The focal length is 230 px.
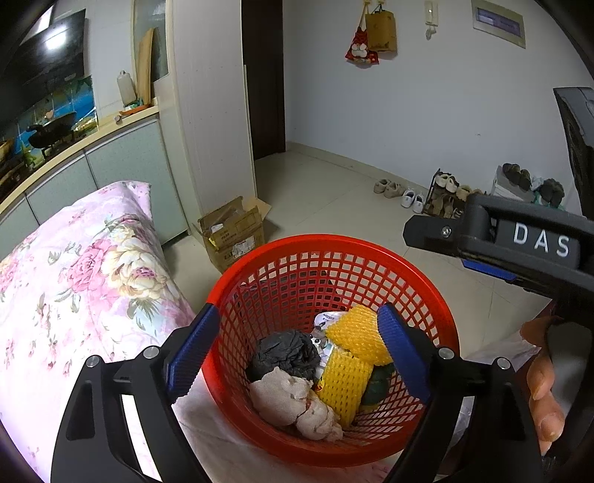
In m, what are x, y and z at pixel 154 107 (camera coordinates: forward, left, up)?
(0.726, 0.629, 0.617)

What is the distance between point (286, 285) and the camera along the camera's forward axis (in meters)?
0.25

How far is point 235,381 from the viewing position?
5.90 inches

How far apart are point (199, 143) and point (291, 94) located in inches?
60.62

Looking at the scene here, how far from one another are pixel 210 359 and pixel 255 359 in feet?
0.26

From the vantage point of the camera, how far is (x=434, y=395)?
0.165ft

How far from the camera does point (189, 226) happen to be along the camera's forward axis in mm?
1190

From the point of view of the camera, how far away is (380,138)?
5.150ft

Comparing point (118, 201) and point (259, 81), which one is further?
point (259, 81)

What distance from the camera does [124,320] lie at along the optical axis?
5.21 inches

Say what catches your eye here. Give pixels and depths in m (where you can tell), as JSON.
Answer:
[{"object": "black crumpled bag", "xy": [282, 351], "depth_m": 0.196}, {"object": "red basket", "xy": [444, 316], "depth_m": 0.161}, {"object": "floral bedding", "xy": [74, 282]}]

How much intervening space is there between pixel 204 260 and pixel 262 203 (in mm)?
417

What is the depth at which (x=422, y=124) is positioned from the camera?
1270 millimetres

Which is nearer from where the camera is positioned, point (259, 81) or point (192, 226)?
point (192, 226)

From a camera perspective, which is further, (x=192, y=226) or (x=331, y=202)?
(x=331, y=202)

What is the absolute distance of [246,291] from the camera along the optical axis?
200 millimetres

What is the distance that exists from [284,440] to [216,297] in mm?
112

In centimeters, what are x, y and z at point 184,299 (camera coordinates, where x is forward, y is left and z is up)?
(19.8, 10.8, -5.1)
